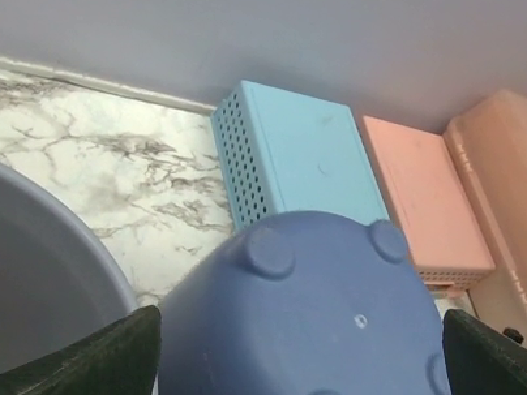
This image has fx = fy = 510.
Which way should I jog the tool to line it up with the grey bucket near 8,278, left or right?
left
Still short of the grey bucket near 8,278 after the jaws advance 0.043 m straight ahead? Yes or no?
yes
